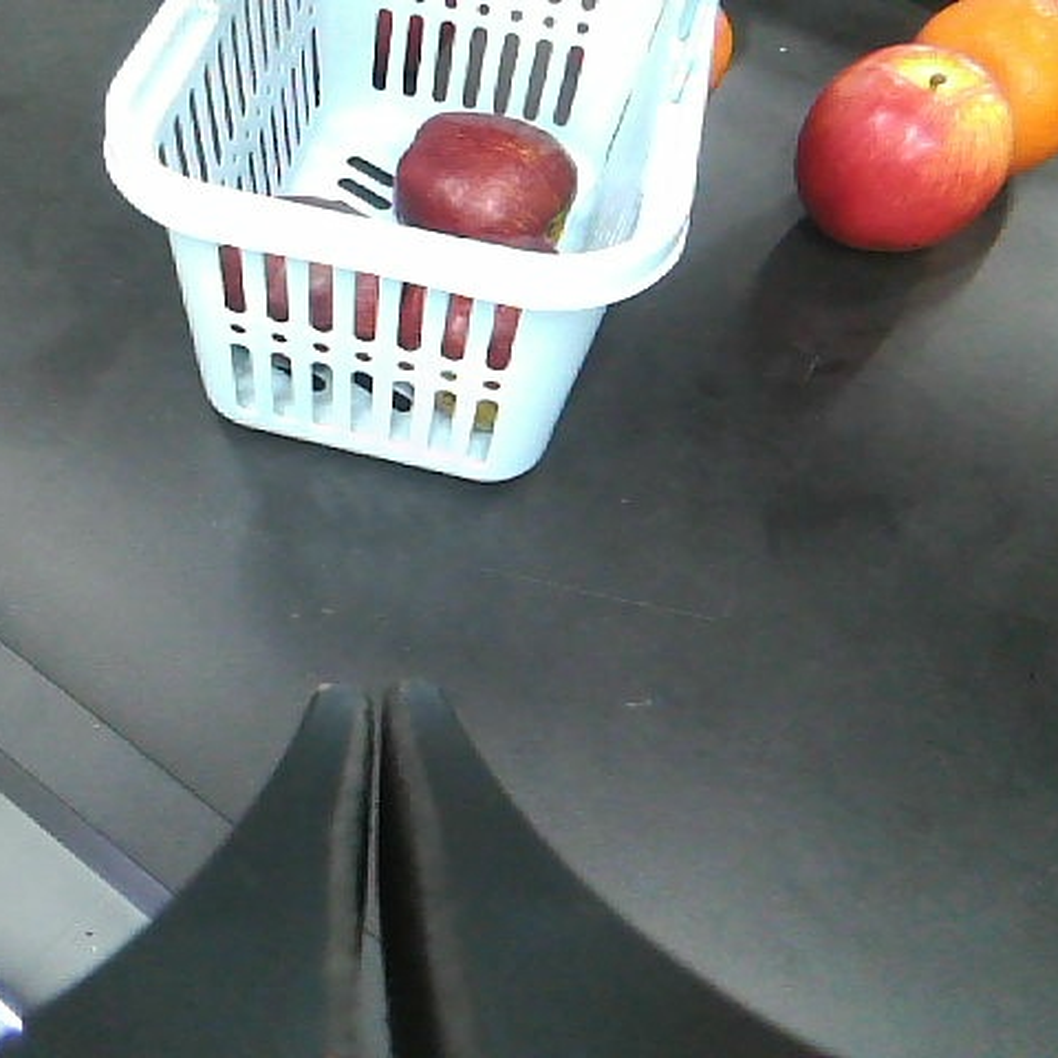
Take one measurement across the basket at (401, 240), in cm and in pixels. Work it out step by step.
Physical size ≈ 17.2 cm
Opposite edges: (170, 240), (684, 240)
Size in the image = 684 - 170 = 514 px
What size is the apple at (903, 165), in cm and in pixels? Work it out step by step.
Physical size ≈ 9.7 cm
Opposite edges: (903, 45), (903, 250)
Size in the image = 250 - 45 = 205 px
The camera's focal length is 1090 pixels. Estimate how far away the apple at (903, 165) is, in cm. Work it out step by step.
Depth = focal length * physical size / size in the image = 1090 * 9.7 / 205 = 51.6 cm
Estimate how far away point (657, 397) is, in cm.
50.8
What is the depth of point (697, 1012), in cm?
6.2
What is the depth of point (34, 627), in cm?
42.0
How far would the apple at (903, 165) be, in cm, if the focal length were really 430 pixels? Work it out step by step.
Depth = focal length * physical size / size in the image = 430 * 9.7 / 205 = 20.3 cm
